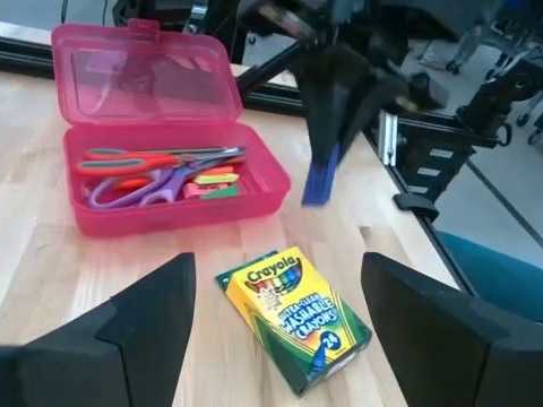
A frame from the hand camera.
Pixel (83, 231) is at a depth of 31 cm.
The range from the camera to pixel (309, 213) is 42 cm.
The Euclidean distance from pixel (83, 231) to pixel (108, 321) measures 28 cm.
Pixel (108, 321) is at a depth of 6 cm.
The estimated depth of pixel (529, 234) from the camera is 215 cm.
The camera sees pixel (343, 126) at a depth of 27 cm.
